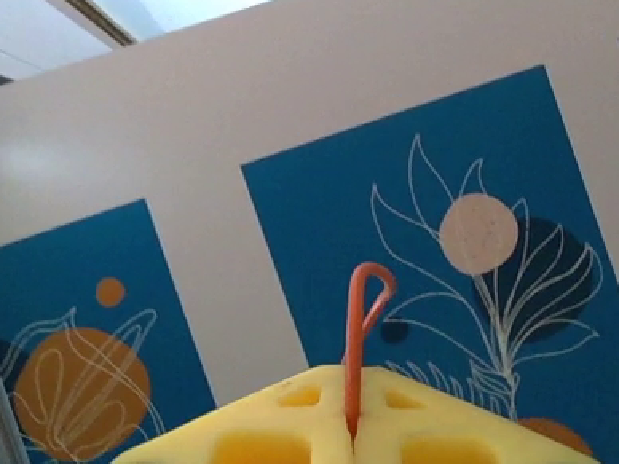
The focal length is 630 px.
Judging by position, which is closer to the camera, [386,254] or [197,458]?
[197,458]

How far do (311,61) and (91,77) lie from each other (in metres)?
0.273

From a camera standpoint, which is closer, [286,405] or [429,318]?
[286,405]

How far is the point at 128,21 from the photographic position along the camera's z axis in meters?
3.705

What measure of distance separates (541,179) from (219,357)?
1.526ft

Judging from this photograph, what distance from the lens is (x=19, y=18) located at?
300.9cm

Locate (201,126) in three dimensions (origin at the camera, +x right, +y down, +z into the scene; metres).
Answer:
(-0.133, -0.131, 0.780)

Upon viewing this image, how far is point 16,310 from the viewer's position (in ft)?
2.598

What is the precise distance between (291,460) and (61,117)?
78.3 centimetres

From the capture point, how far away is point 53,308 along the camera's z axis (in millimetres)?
792

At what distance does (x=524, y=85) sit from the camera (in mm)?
780

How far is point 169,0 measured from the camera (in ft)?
11.942

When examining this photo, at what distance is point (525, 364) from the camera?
0.803m

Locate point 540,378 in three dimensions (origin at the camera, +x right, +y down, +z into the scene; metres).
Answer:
(0.296, 0.187, 0.804)

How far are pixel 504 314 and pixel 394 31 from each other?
38.8 cm

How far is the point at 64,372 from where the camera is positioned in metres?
0.797

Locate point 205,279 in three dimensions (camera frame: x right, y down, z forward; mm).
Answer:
(-128, 57, 791)

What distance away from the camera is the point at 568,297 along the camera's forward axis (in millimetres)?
799

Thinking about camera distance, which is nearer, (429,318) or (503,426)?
(503,426)

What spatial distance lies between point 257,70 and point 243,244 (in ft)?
0.714

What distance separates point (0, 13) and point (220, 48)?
8.577 feet
